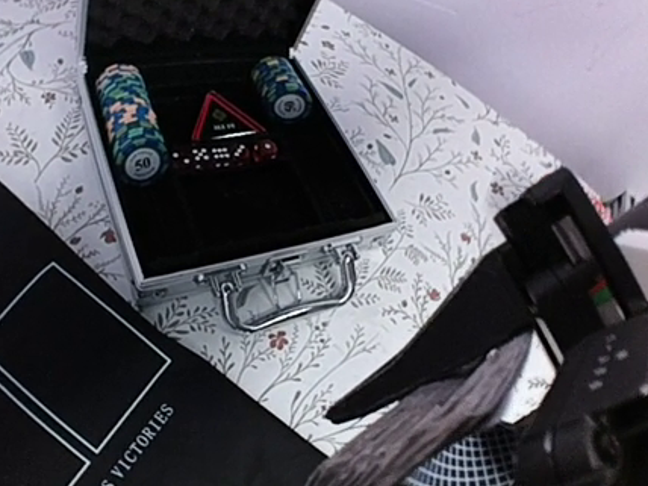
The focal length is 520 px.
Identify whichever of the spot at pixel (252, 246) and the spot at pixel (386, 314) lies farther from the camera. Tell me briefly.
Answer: the spot at pixel (386, 314)
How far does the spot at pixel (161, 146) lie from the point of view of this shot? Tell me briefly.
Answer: Looks like 351mm.
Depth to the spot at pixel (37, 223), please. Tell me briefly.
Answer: 302mm from the camera.
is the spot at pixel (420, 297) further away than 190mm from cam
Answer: Yes.
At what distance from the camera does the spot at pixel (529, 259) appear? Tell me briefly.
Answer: About 136mm.
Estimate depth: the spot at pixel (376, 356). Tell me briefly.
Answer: Roughly 363mm.
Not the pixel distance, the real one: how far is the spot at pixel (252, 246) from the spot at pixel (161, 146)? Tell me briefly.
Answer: It comes to 101mm.
